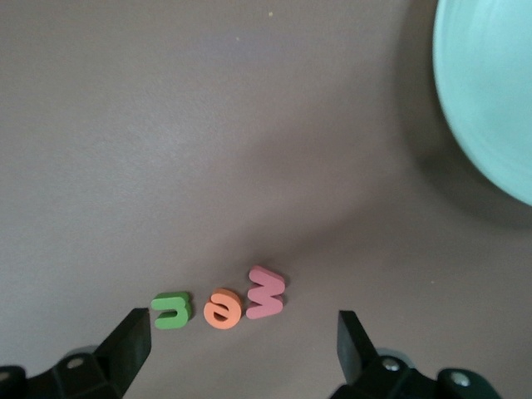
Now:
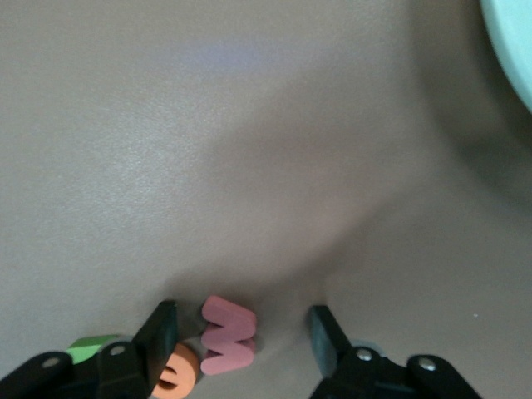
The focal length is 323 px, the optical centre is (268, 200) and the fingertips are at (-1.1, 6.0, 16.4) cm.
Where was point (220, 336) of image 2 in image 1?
[260, 292]
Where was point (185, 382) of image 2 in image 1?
[234, 317]
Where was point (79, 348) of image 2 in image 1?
[161, 299]
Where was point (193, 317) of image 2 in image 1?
[241, 279]
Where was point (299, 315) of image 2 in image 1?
[315, 278]
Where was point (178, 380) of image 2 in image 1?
[229, 315]
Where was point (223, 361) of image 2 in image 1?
[261, 309]
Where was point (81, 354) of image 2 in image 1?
[163, 303]
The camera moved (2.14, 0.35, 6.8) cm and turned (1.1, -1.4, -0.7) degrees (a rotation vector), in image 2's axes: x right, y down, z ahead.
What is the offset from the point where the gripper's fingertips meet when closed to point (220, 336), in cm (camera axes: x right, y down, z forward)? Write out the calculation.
Match in image 1: (260, 292)
Lens distortion: small
With the camera's turn undone = (260, 292) rotated by (-1.1, 1.4, 0.7) degrees = (267, 299)
Shift in x = 267 − 220 = 47 px
Pixels from centre = 267 − 268 = -1 px
Depth = (focal length × move right − pixels from centre × move ahead) / shift = (323 × 2.14 − (-1) × 6.8) / 47 = (691.22 − (-6.8)) / 47 = 698.02 / 47 = 14.9 cm
Right of the camera = (x − centre x) × depth / focal length = (220 − 268) × 14.9 / 323 = -2.2 cm
Down from the camera = (y − centre y) × depth / focal length = (336 − 200) × 14.9 / 323 = 6.3 cm
From the fingertips = (right, down, depth) − fingertips = (-2.2, 6.3, 14.9) − (-1.1, 6.0, 16.4) = (-1.1, 0.3, -1.5) cm
Between the fingers? yes
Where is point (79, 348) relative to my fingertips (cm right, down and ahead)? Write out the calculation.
Match in image 1: (161, 299)
Lens distortion: small
With the camera's turn undone = (161, 299) rotated by (-1.1, 1.4, 0.7) degrees = (168, 304)
Shift in x = 168 − 79 = 89 px
Pixels from centre = 168 − 268 = -100 px
Depth = (focal length × move right − pixels from centre × move ahead) / shift = (323 × 2.14 − (-100) × 6.8) / 89 = (691.22 − (-680)) / 89 = 1371.22 / 89 = 15.4 cm
Right of the camera ≈ -9.1 cm
Down from the camera ≈ 7.2 cm
From the fingertips = (right, down, depth) − fingertips = (-9.1, 7.2, 15.4) − (-1.1, 6.0, 16.4) = (-8.0, 1.2, -1.0) cm
Between the fingers? no
